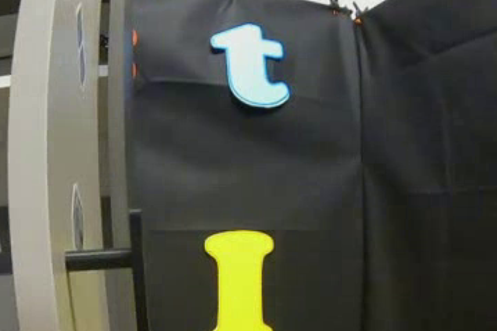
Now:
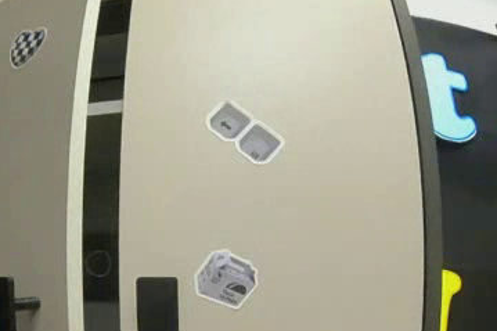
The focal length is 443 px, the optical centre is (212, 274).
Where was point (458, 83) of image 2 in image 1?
[274, 51]
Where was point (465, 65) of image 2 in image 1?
[287, 34]
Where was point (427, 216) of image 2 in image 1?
[118, 173]
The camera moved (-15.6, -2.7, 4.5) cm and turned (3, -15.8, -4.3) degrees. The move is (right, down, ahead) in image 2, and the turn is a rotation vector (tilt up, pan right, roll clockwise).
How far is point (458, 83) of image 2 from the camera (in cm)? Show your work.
In image 1: (274, 51)
Lens distortion: too large to triangulate
Depth by eye ≈ 94.8 cm
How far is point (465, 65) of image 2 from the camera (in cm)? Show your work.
In image 1: (287, 34)
Lens distortion: too large to triangulate
Depth by eye ≈ 95.6 cm
